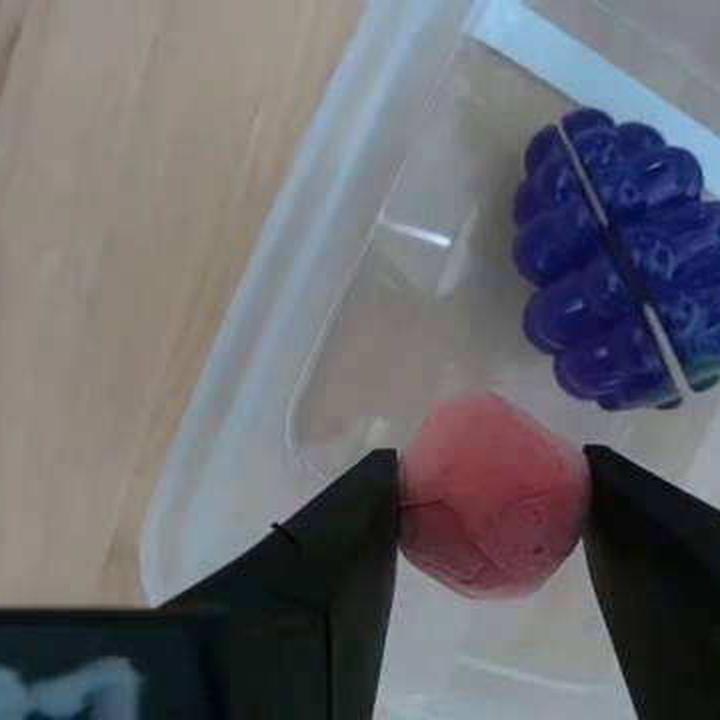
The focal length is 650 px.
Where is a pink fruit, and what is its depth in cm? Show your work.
Location: (491, 495)
Edge pixels: (408, 447), (567, 555)
Span in pixels = √((567 - 408)² + (555 - 447)²) = 192 px
Actual span ≈ 2.9 cm
Depth = focal length · actual span / span in pixels = 650 · 2.9 / 192 = 9.8 cm
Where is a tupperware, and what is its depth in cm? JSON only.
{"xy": [265, 381], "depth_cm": 14.9}
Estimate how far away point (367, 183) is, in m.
0.15
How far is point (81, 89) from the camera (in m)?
0.13
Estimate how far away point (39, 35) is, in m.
0.13
